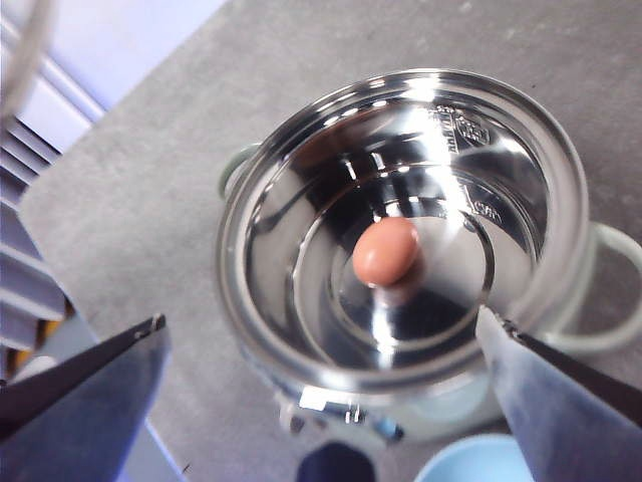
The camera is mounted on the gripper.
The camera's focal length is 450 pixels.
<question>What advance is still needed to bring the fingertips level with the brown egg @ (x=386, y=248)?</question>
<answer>18.4 cm ahead.</answer>
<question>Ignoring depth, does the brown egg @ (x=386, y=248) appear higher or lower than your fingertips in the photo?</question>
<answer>The brown egg @ (x=386, y=248) is higher in the photo.</answer>
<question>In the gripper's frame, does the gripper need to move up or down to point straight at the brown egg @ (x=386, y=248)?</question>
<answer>It's down in the gripper's frame.</answer>
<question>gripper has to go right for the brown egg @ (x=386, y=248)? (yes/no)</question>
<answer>yes</answer>
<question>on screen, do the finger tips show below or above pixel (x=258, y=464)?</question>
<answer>The finger tips appear above pixel (x=258, y=464) in the image.</answer>
